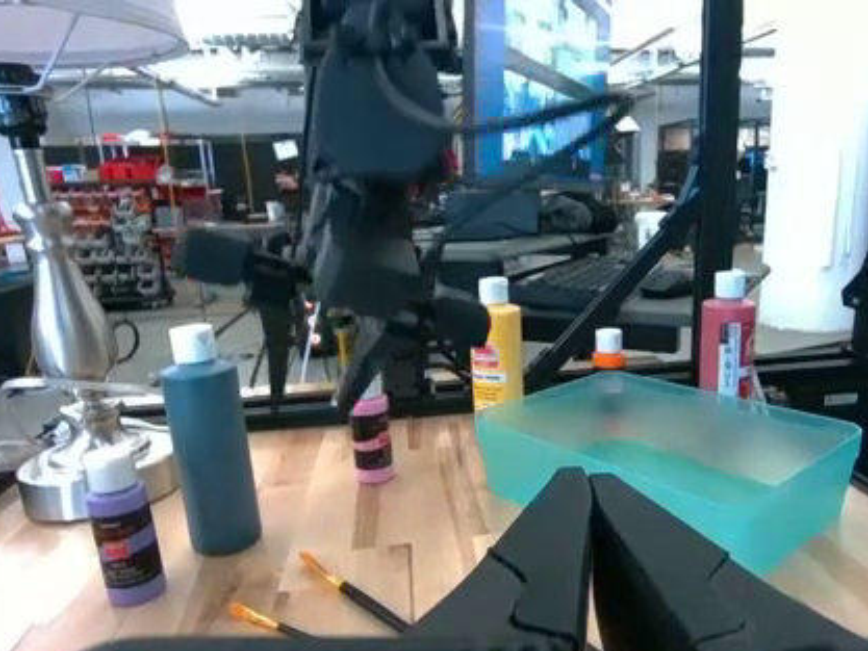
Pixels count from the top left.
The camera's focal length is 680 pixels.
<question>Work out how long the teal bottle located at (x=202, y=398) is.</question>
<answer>~17.0 cm</answer>
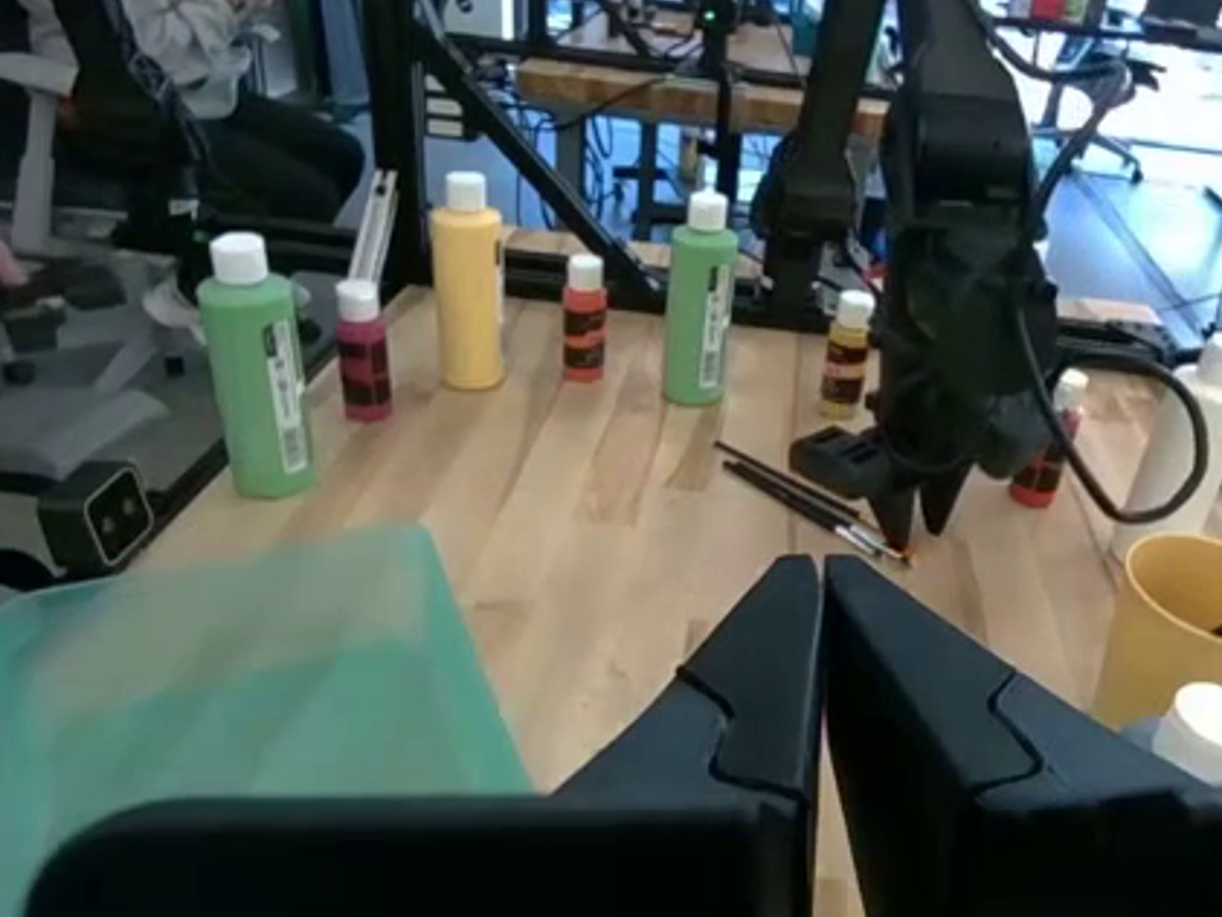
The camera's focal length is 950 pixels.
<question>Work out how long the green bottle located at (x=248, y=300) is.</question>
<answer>~16.4 cm</answer>
